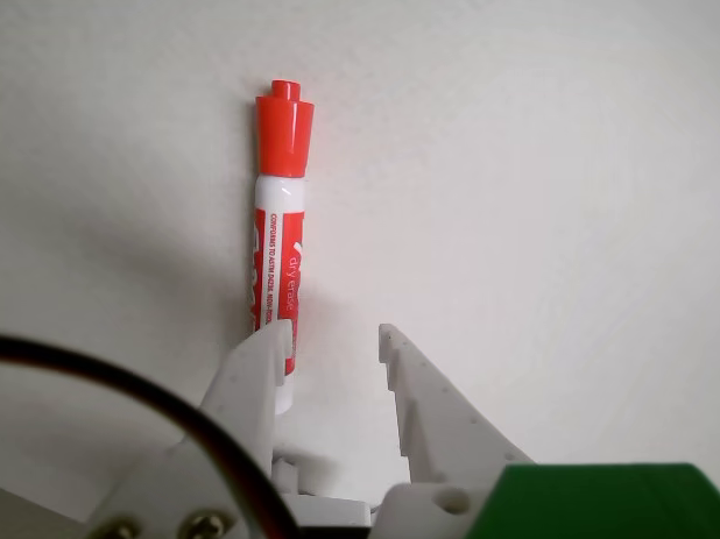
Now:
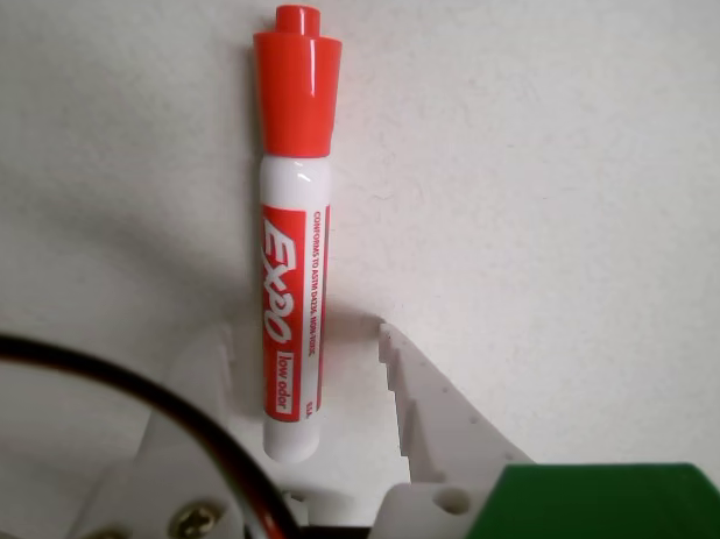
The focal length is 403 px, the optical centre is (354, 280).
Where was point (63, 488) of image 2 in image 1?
[91, 459]
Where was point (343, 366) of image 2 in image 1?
[329, 344]
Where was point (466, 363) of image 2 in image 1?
[427, 341]
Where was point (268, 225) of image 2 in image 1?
moved
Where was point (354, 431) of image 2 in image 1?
[339, 401]
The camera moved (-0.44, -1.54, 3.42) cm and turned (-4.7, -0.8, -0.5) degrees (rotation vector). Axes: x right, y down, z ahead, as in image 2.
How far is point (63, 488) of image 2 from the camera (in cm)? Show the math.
Same point in image 1: (91, 459)
Lens distortion: small
Corrected for the turn = (91, 459) rotated by (4.7, 0.8, 0.5) degrees = (106, 417)
Disparity in y = 417 - 488 = -71 px
Pixels from centre = 417 - 280 = 137 px
Depth = (focal length · move down - pixels from centre · move ahead) / disparity = (403 · (-1.54) - 137 · 3.42) / (-71) = (-620.62 - 468.54) / (-71) = -1089.16 / (-71) = 15.3 cm
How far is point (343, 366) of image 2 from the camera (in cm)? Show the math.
Same point in image 1: (329, 344)
Lens distortion: small
Corrected for the turn = (329, 344) rotated by (4.7, 0.8, 0.5) degrees = (334, 310)
Disparity in y = 310 - 366 = -56 px
Pixels from centre = 310 - 280 = 30 px
Depth = (focal length · move down - pixels from centre · move ahead) / disparity = (403 · (-1.54) - 30 · 3.42) / (-56) = (-620.62 - 102.6) / (-56) = -723.22 / (-56) = 12.9 cm
